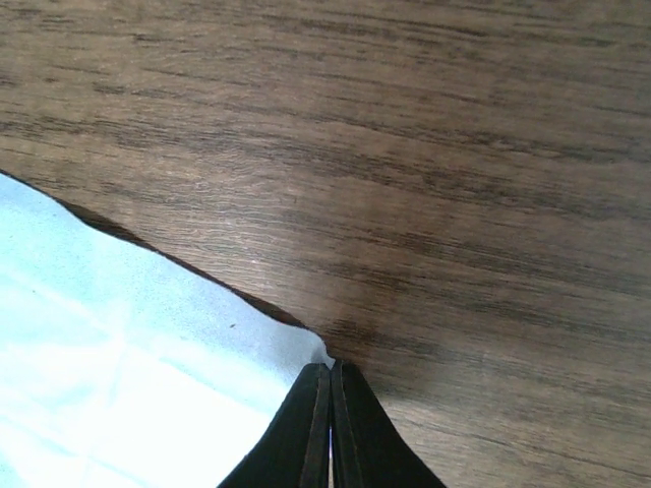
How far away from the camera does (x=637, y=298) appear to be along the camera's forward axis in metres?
0.076

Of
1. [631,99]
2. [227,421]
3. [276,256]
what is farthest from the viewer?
[227,421]

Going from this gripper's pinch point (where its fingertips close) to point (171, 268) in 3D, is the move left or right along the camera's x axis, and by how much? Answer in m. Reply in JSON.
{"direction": "left", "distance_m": 0.037}

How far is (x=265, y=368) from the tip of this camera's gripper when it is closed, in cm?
1.6

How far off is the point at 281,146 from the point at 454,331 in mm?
53

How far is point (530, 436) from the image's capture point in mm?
93

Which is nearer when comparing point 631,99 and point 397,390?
point 631,99

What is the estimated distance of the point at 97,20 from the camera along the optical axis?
73mm

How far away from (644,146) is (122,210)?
10.1 cm

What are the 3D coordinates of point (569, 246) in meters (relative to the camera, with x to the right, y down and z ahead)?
(0.046, 0.000, 0.074)

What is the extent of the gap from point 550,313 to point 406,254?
3.2 cm

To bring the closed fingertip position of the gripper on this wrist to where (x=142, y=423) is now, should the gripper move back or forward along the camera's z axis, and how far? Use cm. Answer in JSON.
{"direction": "forward", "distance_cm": 1.9}

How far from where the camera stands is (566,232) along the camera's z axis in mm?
73

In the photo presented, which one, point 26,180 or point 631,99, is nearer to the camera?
point 631,99

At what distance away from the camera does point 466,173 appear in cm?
7.2

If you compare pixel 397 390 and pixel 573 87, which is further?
pixel 397 390

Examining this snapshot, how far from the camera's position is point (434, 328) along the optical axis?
0.086 metres

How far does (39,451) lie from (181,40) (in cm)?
13.9

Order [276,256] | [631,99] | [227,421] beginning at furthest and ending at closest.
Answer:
[227,421]
[276,256]
[631,99]

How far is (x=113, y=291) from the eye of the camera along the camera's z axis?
0.097 metres

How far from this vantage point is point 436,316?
8.5cm

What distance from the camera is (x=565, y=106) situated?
0.214 feet

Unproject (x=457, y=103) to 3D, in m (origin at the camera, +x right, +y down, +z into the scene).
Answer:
(0.023, -0.024, 0.068)

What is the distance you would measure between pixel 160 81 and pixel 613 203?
8.6 centimetres

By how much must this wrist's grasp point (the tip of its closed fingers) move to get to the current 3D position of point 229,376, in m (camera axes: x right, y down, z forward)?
(-0.026, -0.001, 0.006)

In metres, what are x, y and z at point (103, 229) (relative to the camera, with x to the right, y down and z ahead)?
(-0.051, -0.003, 0.091)

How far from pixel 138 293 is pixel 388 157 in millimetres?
67
